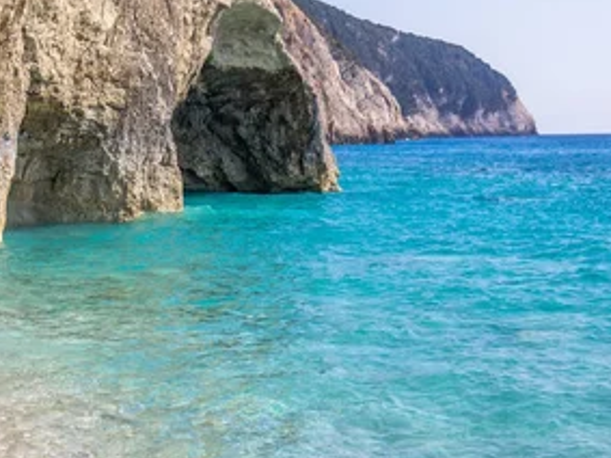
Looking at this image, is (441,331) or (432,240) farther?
(432,240)

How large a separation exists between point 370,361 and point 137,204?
16940 mm

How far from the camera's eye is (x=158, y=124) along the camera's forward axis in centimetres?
2702

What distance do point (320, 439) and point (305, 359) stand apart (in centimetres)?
273

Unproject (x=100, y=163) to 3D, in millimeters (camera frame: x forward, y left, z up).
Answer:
(25108, 5316, 1703)

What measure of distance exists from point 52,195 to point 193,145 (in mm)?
14438

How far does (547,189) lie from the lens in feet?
150

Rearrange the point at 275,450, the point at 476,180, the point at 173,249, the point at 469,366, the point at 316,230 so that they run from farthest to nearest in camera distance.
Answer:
the point at 476,180 > the point at 316,230 > the point at 173,249 > the point at 469,366 > the point at 275,450

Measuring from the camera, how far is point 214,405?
8519mm

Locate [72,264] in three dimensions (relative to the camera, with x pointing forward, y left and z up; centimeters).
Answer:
(1705, 410, -63)

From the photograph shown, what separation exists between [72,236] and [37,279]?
272 inches

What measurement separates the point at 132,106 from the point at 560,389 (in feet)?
58.2

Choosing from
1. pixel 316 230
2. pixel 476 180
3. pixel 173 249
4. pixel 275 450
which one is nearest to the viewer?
pixel 275 450

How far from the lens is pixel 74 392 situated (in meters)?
8.55

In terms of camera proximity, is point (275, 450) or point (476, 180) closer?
point (275, 450)

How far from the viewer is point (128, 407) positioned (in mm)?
8248

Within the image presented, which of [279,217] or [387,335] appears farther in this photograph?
[279,217]

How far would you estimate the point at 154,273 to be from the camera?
16.2 m

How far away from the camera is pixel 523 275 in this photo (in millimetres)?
17625

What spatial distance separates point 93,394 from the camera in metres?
8.53

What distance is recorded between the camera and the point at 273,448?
24.7ft

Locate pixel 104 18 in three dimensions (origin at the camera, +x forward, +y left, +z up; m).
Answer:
(22.55, 4.70, 4.93)

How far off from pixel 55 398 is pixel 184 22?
71.0ft
